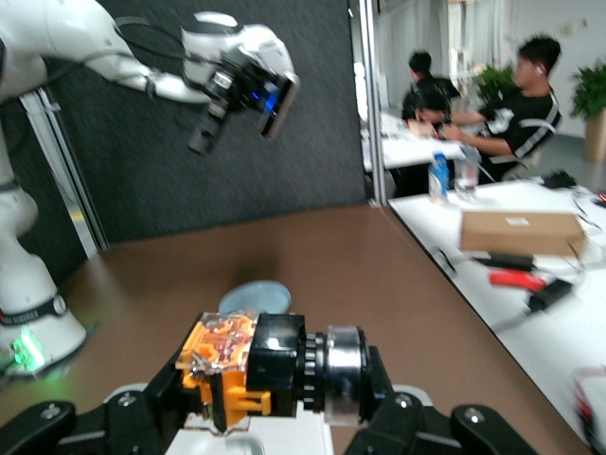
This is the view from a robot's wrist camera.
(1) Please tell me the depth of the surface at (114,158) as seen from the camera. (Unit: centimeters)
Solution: 144.8 centimeters
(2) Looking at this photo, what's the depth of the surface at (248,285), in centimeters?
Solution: 101.4 centimeters
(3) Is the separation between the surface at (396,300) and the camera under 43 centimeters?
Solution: no
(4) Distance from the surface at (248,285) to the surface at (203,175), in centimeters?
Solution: 67.3 centimeters
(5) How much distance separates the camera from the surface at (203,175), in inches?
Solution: 59.3 inches
